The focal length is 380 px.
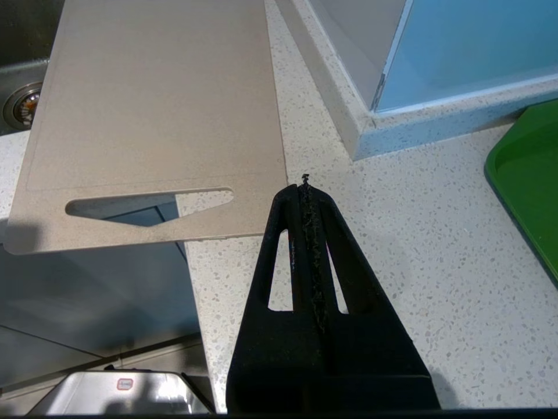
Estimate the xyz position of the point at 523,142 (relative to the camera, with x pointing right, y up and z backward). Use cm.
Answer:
(22.4, 6.1, -35.0)

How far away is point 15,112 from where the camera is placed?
66.4cm

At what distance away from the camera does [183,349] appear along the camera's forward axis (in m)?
1.02

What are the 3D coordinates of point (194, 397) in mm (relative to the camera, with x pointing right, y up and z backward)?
(-180, -397, -788)

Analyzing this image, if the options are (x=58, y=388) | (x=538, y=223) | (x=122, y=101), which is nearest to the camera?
(x=538, y=223)

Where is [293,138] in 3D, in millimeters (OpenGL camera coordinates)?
(13, 67, -361)

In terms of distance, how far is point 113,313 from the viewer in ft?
2.08

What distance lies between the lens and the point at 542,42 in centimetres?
30.1

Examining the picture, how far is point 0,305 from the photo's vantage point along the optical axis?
0.48 metres

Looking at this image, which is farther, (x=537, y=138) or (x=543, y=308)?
(x=537, y=138)

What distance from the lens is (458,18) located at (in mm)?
253

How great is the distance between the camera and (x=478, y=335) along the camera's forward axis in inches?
11.37

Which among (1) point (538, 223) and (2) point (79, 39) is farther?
(2) point (79, 39)

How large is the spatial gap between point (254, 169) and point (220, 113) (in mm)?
74

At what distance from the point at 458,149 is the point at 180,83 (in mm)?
284

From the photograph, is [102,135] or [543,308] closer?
[543,308]

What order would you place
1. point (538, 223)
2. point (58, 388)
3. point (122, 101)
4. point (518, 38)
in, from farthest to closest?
point (58, 388) → point (122, 101) → point (538, 223) → point (518, 38)

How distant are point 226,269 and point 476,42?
0.26 metres

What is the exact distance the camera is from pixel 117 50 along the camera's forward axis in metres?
0.41

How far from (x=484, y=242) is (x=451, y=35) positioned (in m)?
0.17

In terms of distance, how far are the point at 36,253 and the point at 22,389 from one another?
35.05 inches

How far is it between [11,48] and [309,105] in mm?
637

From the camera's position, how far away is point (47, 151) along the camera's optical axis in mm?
354
